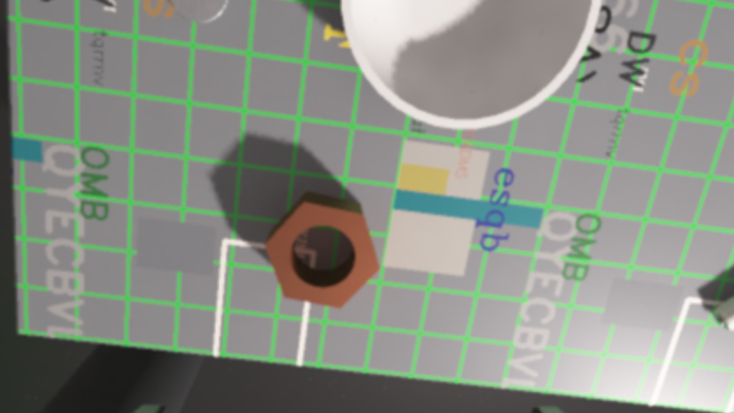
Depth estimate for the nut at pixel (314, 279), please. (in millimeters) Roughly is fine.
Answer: around 218 mm
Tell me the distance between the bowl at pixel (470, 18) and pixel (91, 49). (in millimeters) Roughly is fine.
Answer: around 139 mm
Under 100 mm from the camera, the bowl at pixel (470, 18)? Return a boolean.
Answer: false
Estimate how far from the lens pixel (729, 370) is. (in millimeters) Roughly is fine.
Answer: around 253 mm
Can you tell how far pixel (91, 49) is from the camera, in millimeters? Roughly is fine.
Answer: around 206 mm
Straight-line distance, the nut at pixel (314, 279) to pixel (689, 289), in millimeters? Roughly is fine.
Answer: around 162 mm
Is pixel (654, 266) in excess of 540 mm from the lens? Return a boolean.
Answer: false
